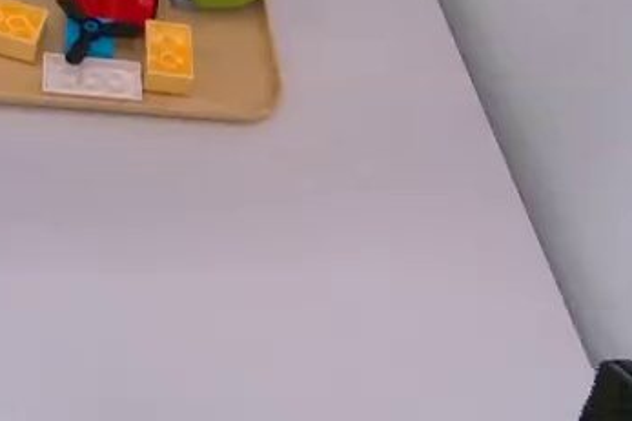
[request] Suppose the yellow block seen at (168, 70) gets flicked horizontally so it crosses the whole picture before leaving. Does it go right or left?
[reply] Right.
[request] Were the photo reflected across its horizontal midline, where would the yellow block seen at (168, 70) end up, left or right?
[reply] Left.
